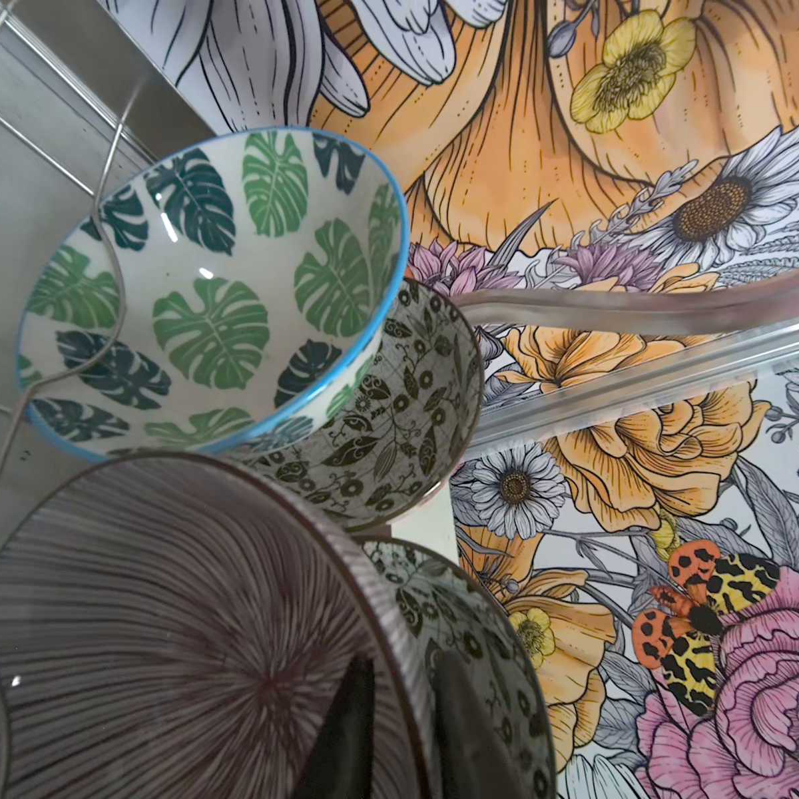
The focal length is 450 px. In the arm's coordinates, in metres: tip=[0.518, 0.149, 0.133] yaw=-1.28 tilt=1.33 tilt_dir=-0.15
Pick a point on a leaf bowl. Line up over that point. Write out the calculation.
Leaf bowl: at (260, 231)
Where the gripper would land: (212, 695)
Offset right in the image ≈ -0.027 m (measured parallel to the ground, though from here the point appears right of the landing spot)
Offset up in the image ≈ 0.149 m
Image right, in the arm's axes = (cos(yaw), sin(yaw)) = (cos(-1.28), sin(-1.28)) = (0.287, -0.958)
Image up, in the arm's axes = (-sin(yaw), cos(yaw)) = (0.958, 0.287)
Move = offset right · image right + offset up · image up = -0.027 · (0.287, -0.958) + 0.149 · (0.958, 0.287) = (0.135, 0.069) m
Target = tip + move = (0.518, 0.149) + (0.135, 0.069) = (0.653, 0.218) m
Length of the move = √(0.135² + 0.069²) = 0.152 m
Lined up already (within 0.02 m)? 0.152 ≥ 0.02, so no
